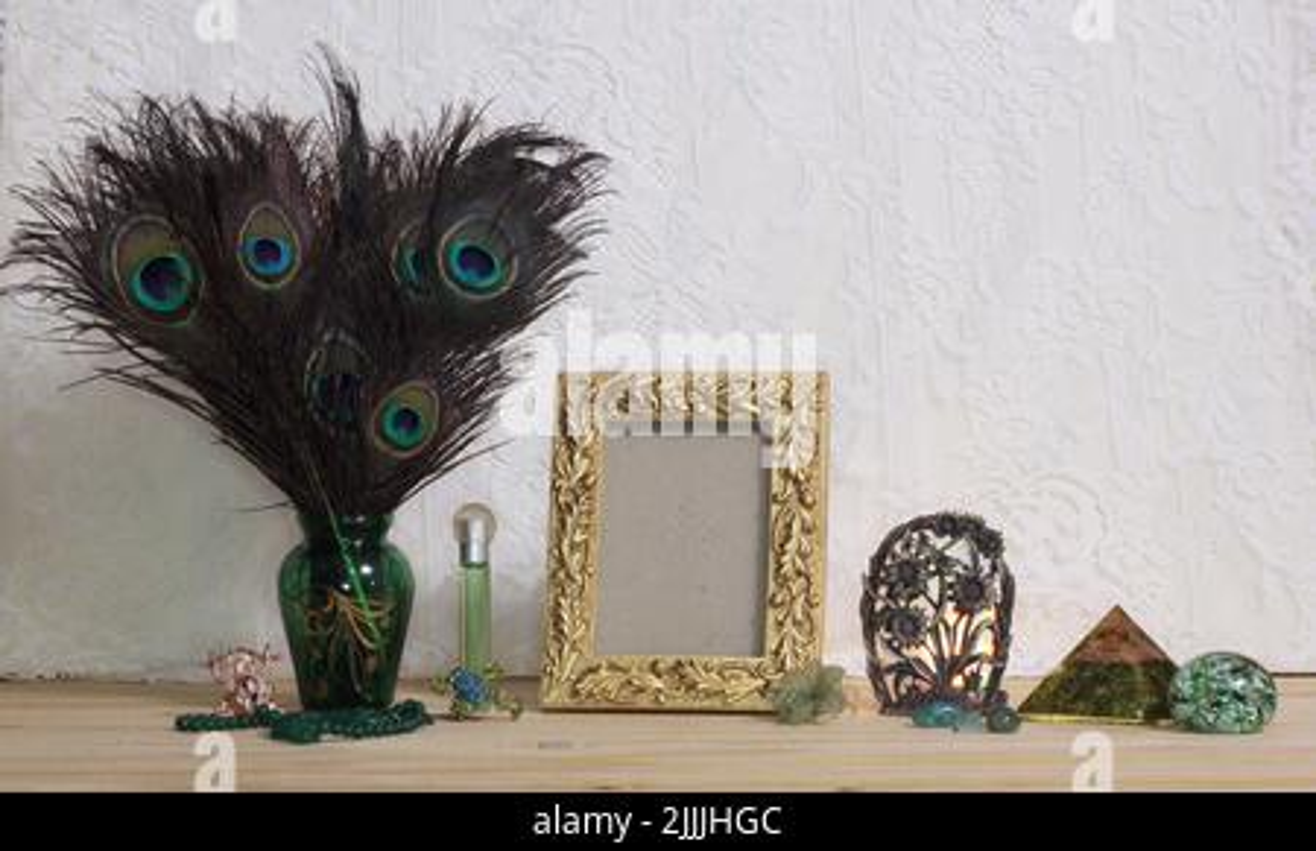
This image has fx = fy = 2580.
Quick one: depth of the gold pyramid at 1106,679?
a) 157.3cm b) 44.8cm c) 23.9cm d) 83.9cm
a
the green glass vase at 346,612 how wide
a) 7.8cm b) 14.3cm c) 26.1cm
a
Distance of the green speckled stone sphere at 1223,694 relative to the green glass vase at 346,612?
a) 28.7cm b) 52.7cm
b
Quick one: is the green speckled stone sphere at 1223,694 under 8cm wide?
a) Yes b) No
a
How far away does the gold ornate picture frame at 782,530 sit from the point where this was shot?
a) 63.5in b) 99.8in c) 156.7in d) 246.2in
a
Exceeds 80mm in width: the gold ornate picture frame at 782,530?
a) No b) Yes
b
